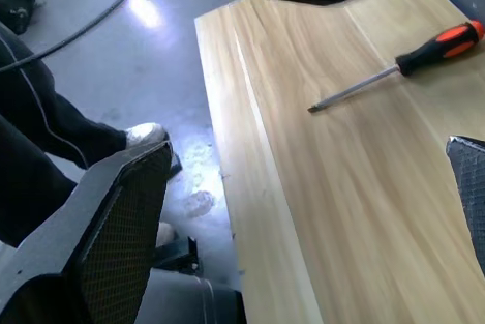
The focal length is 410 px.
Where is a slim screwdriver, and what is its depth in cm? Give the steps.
Pixel: (454, 41)
Edges: (313, 112), (483, 27)
Size in the image = √((483 − 313)² + (112 − 27)²) = 190 px
Real size ≈ 17.6 cm
Distance = focal length × real size / size in the image = 410 × 17.6 / 190 = 38.0 cm
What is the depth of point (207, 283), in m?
0.403
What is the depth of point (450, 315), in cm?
25.5
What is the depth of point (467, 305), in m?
0.255
